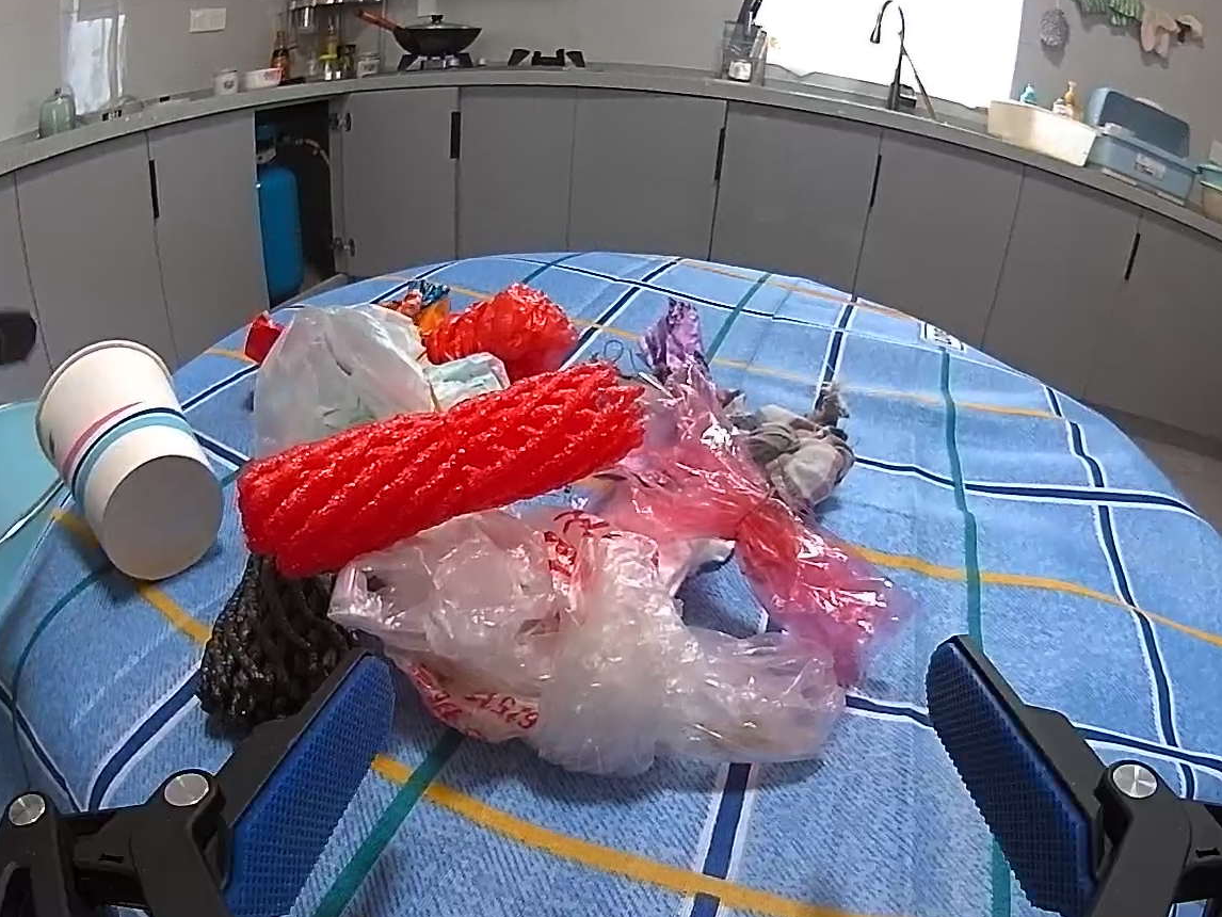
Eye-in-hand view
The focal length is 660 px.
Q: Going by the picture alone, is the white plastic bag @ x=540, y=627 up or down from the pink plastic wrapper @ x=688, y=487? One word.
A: Down.
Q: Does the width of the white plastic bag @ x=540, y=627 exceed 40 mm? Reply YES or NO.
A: YES.
